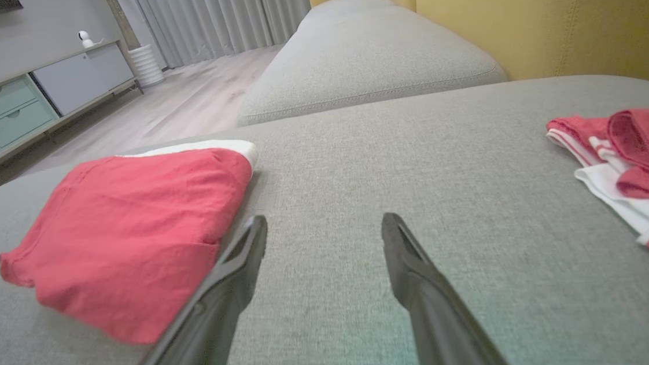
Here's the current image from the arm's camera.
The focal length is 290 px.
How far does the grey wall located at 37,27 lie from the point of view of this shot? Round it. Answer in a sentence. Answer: The grey wall located at 37,27 sits 207 centimetres from the camera.
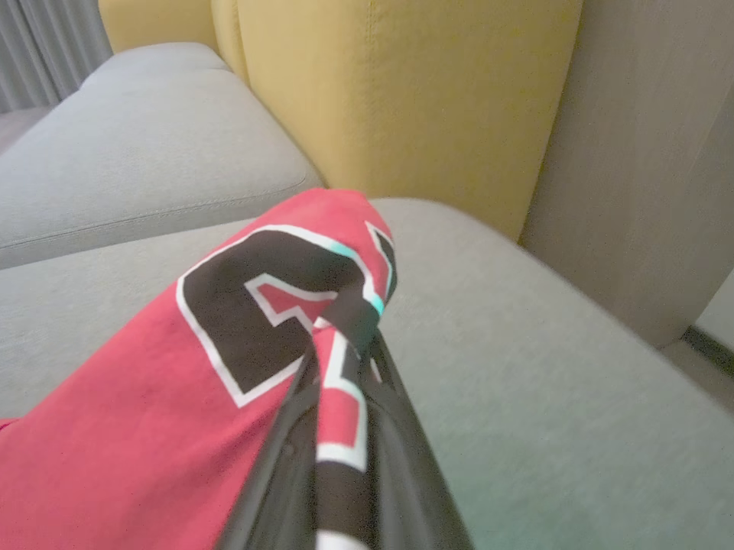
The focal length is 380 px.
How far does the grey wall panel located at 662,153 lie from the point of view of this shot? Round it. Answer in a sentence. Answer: The grey wall panel located at 662,153 sits 46 centimetres from the camera.
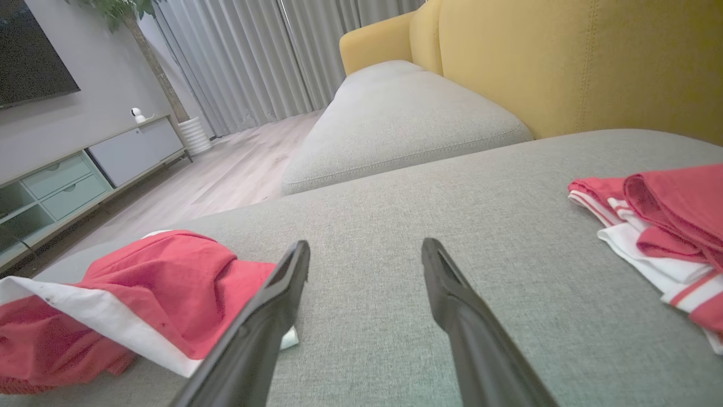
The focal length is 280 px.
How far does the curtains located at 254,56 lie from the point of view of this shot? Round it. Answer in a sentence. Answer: The curtains located at 254,56 sits 326 centimetres from the camera.
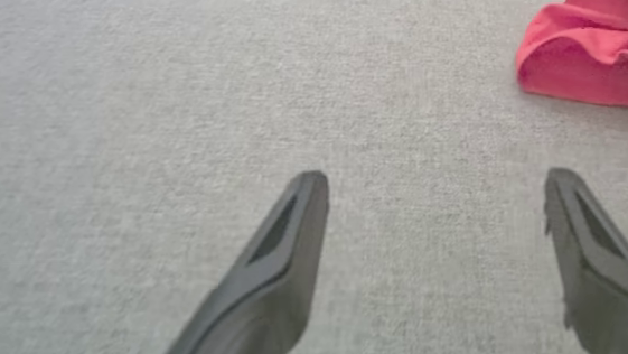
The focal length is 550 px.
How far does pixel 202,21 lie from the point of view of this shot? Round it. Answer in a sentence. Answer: Pixel 202,21 sits 29 centimetres from the camera.
